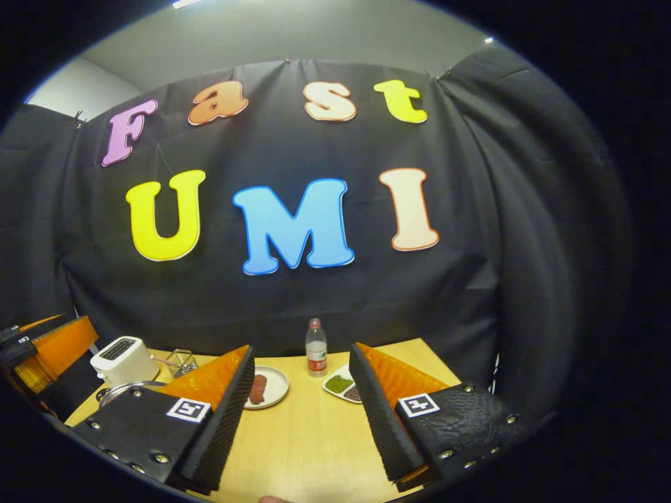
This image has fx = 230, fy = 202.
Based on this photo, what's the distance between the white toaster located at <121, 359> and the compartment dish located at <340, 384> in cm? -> I get 64.1 cm.
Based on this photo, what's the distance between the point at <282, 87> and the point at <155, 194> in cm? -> I get 64.6 cm.
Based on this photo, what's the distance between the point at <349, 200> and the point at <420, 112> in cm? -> I get 52.0 cm.
